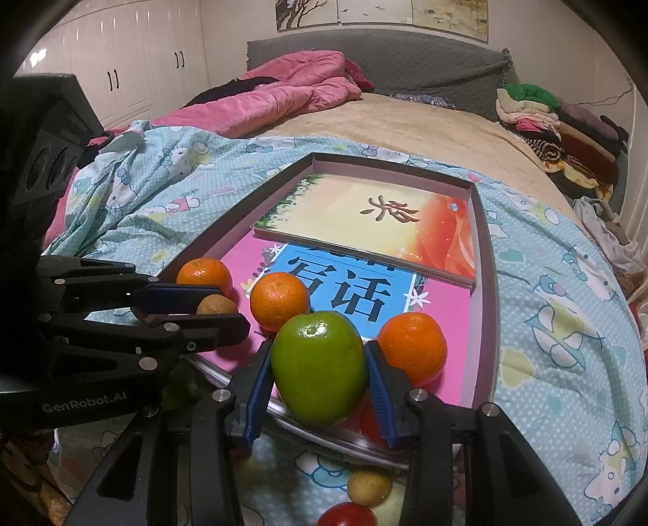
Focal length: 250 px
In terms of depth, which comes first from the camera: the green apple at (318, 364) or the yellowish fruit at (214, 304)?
The green apple.

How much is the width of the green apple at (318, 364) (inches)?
I'd estimate 1.5 inches.

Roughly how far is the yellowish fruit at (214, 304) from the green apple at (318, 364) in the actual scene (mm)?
Straight line: 75 millimetres.

